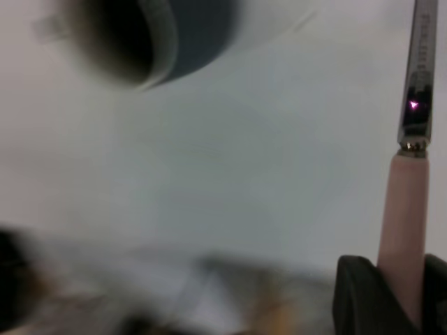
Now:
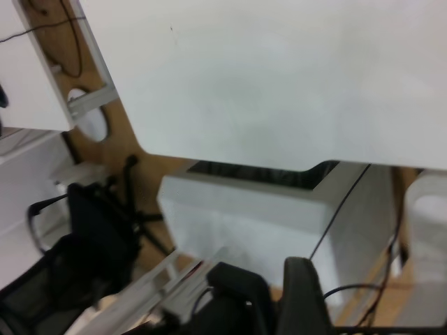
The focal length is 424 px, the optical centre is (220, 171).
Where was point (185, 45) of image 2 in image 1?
out of view
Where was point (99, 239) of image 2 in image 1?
out of view
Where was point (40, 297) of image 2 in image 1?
out of view
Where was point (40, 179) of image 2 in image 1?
out of view
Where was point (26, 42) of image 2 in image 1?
out of view
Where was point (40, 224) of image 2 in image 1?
out of view
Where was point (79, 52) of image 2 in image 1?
out of view
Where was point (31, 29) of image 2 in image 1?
out of view
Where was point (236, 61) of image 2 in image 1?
[36, 123]
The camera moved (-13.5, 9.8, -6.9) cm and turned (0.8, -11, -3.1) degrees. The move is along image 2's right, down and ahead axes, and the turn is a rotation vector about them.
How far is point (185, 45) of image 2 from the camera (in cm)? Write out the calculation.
Match in image 1: out of view, so can't triangulate
Depth by eye ≈ 65.1 cm
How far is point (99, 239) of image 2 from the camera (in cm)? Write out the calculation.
Match in image 1: out of view, so can't triangulate
Depth by eye ≈ 222.6 cm
